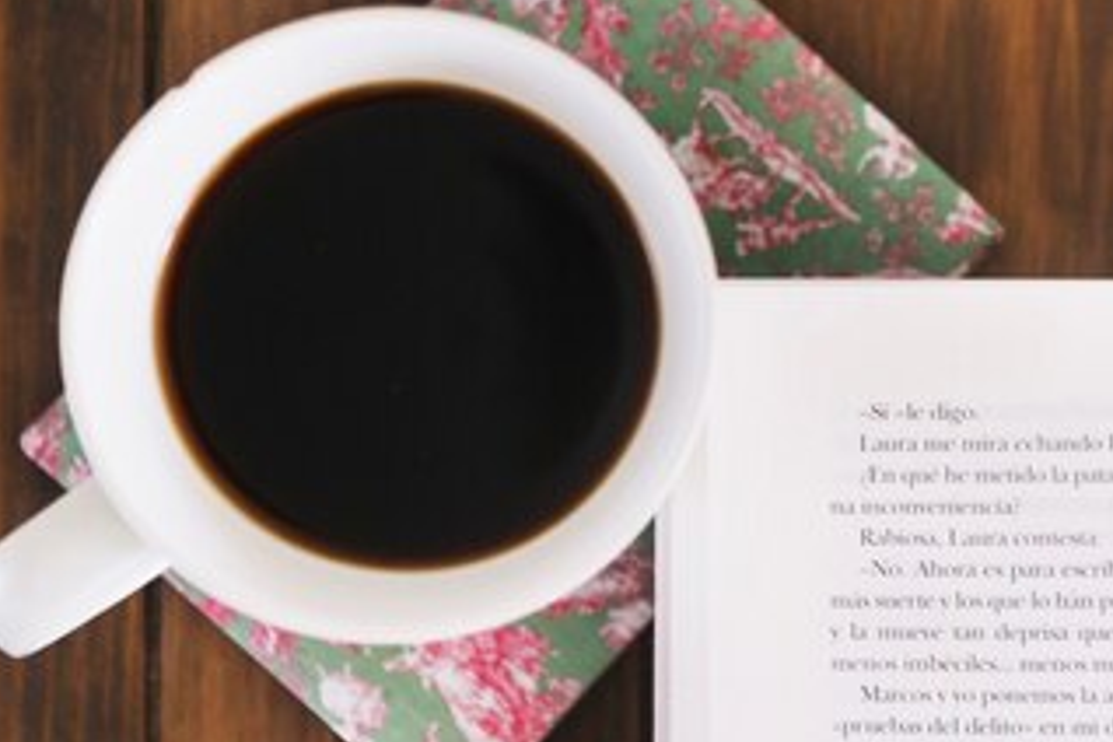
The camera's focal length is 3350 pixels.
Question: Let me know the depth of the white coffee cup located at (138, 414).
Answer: 51.7 centimeters.

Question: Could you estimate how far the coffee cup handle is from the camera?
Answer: 49.2 centimeters.

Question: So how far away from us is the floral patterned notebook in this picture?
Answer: 56.0 centimeters.

